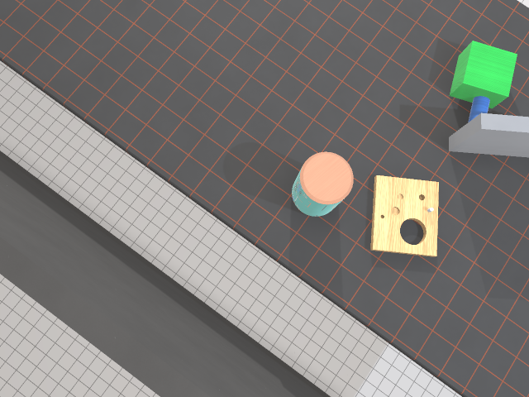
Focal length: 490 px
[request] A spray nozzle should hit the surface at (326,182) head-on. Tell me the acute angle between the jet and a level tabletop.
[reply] 90°
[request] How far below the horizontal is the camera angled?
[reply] 78°
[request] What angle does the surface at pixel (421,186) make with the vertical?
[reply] 90°
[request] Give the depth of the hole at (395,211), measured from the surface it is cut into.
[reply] 0.2in
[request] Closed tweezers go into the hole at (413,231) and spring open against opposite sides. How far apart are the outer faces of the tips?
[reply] 1.6in
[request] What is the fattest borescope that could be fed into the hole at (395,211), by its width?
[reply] 0.5in
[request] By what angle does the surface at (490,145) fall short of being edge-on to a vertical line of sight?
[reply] 0°
